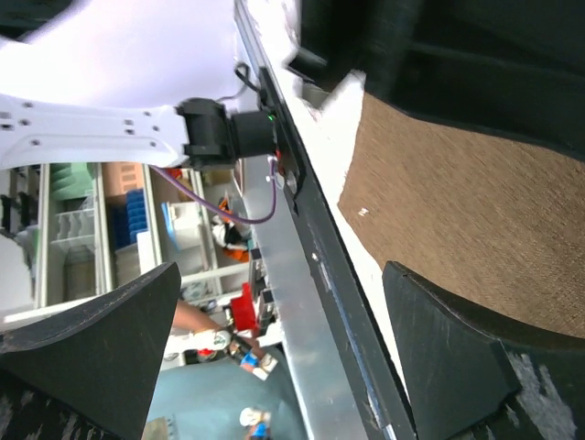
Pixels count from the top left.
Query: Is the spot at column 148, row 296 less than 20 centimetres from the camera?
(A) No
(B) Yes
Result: B
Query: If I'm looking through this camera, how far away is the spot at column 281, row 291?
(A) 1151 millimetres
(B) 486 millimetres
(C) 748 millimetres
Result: C
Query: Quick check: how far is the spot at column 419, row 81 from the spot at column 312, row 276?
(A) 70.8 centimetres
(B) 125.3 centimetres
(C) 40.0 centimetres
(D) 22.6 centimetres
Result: C
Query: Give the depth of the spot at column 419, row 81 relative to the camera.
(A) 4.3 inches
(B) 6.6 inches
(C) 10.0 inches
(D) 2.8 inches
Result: A
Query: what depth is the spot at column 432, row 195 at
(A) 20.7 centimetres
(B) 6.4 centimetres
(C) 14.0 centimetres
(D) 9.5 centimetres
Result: A
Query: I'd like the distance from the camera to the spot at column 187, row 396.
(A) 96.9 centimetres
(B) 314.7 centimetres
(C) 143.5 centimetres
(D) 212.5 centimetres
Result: A
